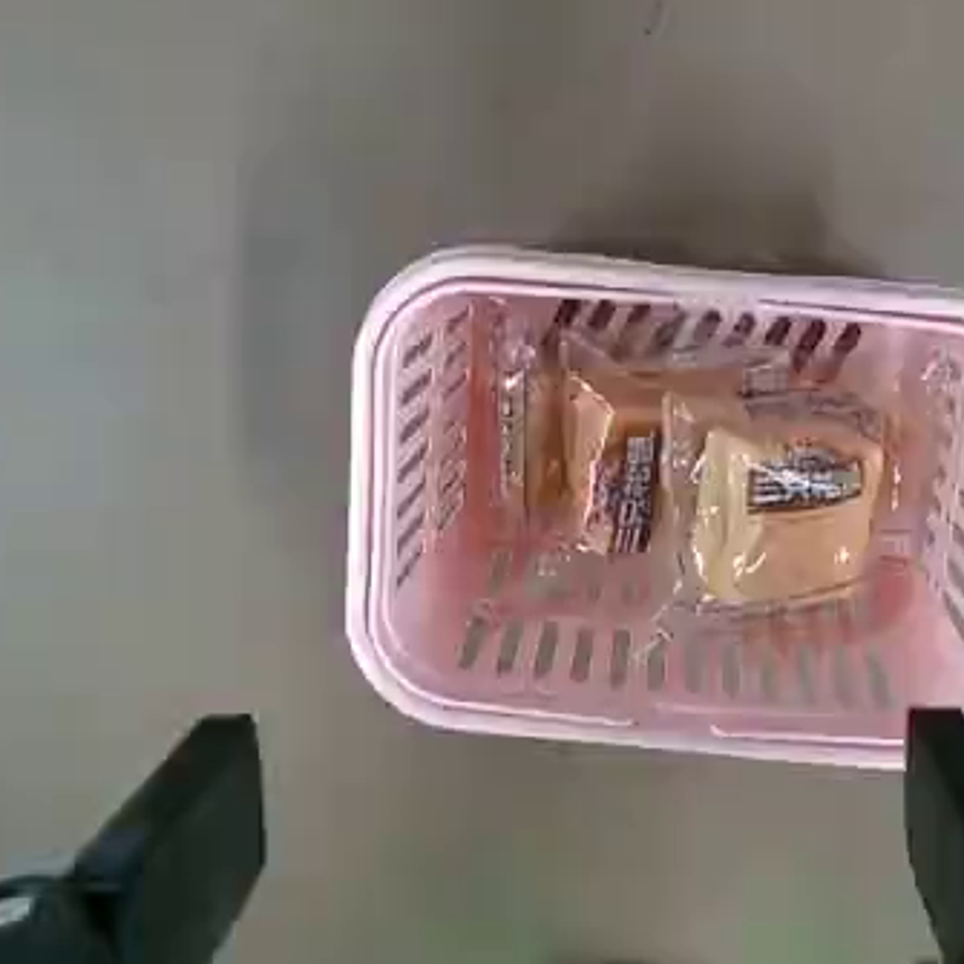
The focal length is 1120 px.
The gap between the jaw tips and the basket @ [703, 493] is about 13 inches.
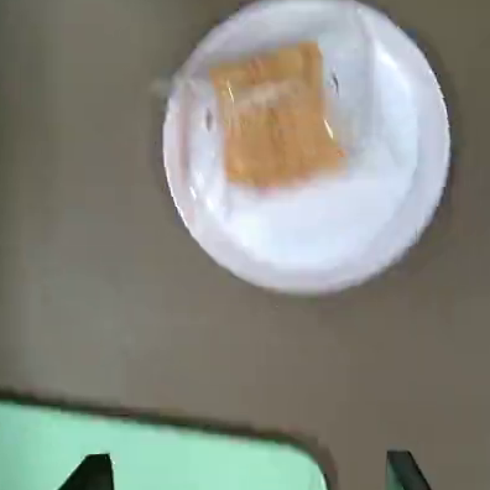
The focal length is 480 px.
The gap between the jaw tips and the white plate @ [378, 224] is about 8 inches.
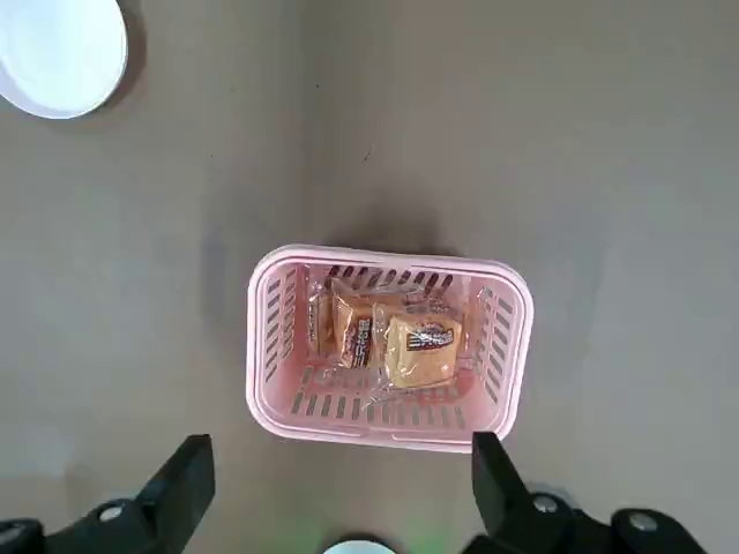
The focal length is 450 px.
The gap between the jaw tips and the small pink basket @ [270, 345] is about 13 inches.
